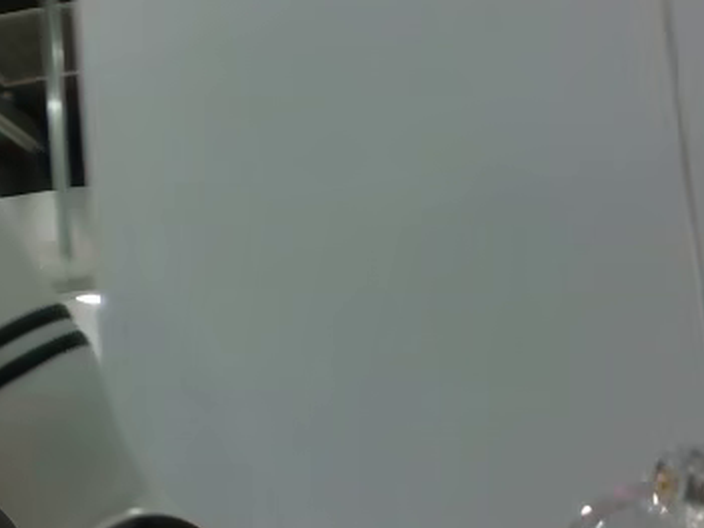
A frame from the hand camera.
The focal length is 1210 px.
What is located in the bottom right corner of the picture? It is a clear, shiny object, although its exact identity cannot be determined.
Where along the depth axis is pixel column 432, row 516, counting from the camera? 733 millimetres
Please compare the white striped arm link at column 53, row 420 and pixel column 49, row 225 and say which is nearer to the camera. the white striped arm link at column 53, row 420
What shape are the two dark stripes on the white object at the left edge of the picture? The dark stripes are curved bands.
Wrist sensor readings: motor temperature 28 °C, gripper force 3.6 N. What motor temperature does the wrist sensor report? 28 °C
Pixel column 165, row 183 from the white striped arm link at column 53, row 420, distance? 396 millimetres
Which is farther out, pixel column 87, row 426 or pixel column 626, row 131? pixel column 626, row 131
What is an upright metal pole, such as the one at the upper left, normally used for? Supporting a structure
